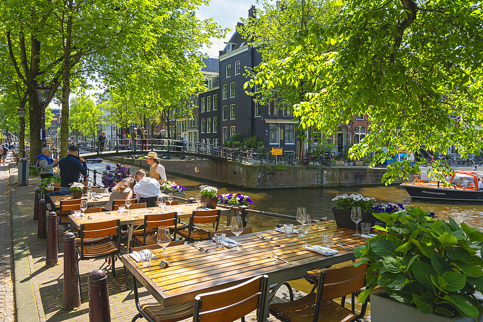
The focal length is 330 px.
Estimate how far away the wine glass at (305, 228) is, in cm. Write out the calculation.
Endpoints: (310, 216), (305, 244)
Real span: about 29.5 cm
Apparent span = sqrt((310 - 305)^2 + (244 - 216)^2) = 28 px
Distance = focal length * real span / apparent span = 330 * 29.5 / 28 = 347.7 cm
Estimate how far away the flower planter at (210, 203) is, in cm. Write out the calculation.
Endpoints: (201, 200), (217, 200)
Real span: about 29.2 cm
Apparent span = 217 - 201 = 16 px
Distance = focal length * real span / apparent span = 330 * 29.2 / 16 = 602.2 cm
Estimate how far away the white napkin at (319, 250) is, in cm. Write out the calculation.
Endpoints: (305, 246), (335, 253)
Real span: about 30.4 cm
Apparent span = sqrt((335 - 305)^2 + (253 - 246)^2) = 31 px
Distance = focal length * real span / apparent span = 330 * 30.4 / 31 = 323.6 cm
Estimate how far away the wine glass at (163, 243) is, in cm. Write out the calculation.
Endpoints: (165, 225), (165, 262)
Real span: about 33.6 cm
Apparent span = 262 - 225 = 37 px
Distance = focal length * real span / apparent span = 330 * 33.6 / 37 = 299.7 cm
